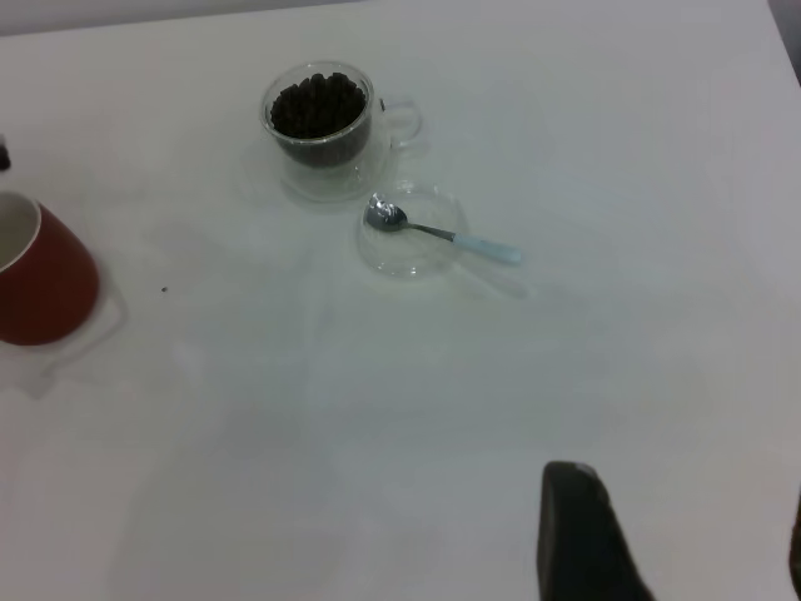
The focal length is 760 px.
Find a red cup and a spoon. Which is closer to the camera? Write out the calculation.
Red cup: at (48, 272), depth: about 52.6 cm
Spoon: at (382, 213), depth: about 59.4 cm
Compare the depths: 52.6 < 59.4
Closer to the camera: red cup
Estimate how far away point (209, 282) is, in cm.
58.0
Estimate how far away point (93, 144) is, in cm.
67.2
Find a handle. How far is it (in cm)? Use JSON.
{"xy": [502, 253], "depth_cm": 55.1}
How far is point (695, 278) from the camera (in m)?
0.535
